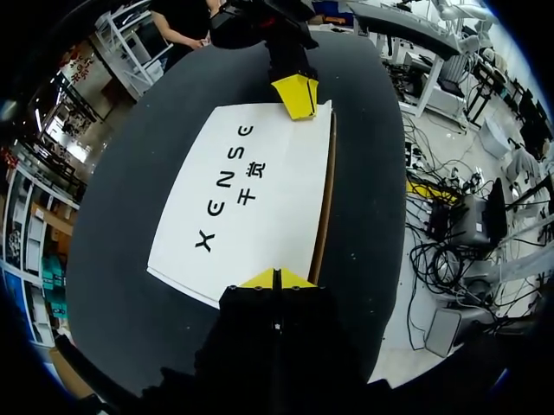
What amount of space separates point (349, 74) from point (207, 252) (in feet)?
1.082

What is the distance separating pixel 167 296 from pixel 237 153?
0.170 m

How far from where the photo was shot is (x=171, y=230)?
13.7 centimetres

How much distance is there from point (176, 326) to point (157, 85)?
2.083 feet

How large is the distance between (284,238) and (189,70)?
541mm

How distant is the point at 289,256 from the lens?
0.114 m

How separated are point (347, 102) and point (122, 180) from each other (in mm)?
397

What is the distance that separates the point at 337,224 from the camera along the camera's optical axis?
0.516 feet

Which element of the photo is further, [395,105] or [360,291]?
[395,105]

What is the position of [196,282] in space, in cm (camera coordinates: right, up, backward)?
(-6.1, -5.9, -11.8)

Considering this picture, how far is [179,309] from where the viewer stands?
14.9 centimetres

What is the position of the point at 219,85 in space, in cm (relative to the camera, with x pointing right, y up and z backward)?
(-11.3, 22.7, -28.5)

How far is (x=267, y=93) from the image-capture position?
0.795ft

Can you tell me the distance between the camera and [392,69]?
118.9 centimetres

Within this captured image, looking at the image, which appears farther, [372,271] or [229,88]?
[229,88]

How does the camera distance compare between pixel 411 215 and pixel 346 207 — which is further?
pixel 411 215

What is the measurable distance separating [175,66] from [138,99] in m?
3.019

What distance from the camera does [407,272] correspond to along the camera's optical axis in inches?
25.68

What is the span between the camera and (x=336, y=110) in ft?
0.683

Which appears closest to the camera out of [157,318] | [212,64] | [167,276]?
[167,276]

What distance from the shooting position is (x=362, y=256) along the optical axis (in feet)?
0.469

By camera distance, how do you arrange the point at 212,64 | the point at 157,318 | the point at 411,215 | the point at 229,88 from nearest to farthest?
the point at 157,318 → the point at 229,88 → the point at 212,64 → the point at 411,215

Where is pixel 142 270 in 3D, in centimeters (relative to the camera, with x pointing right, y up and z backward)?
(-17.2, -8.5, -17.3)
